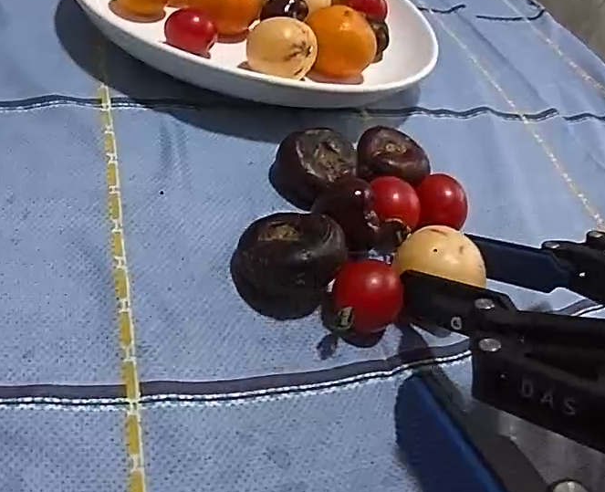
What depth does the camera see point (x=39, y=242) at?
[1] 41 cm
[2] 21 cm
[2] 21 cm
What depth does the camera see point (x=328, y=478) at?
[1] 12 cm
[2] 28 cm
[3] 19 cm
[3] 19 cm
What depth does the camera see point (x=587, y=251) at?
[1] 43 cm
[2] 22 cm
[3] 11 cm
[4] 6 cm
[2] 22 cm
